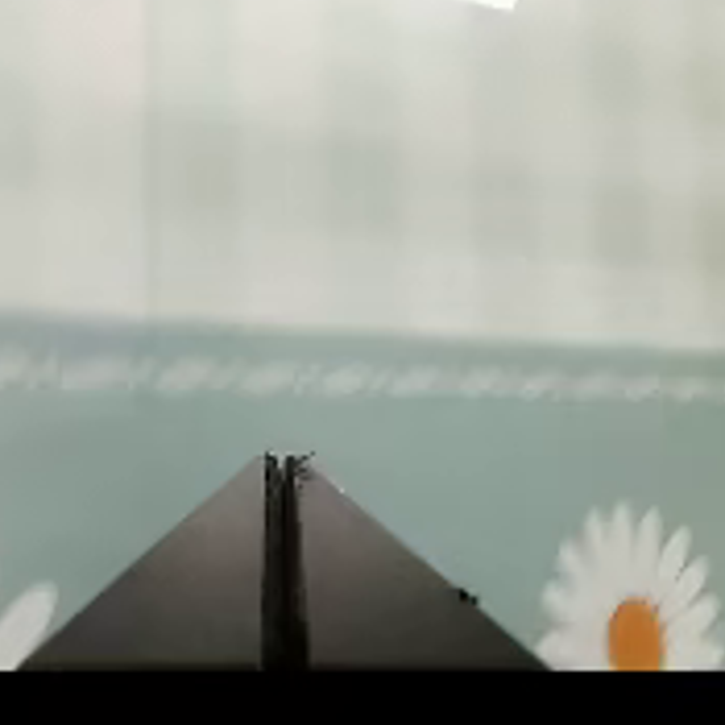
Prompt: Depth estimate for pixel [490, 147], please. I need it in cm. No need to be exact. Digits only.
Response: 45

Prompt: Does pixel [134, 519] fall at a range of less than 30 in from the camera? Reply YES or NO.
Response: YES

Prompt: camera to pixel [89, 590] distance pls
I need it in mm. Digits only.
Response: 327

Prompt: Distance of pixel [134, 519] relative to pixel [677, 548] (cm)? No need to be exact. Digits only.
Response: 27

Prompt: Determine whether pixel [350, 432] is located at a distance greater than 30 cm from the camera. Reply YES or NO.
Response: YES

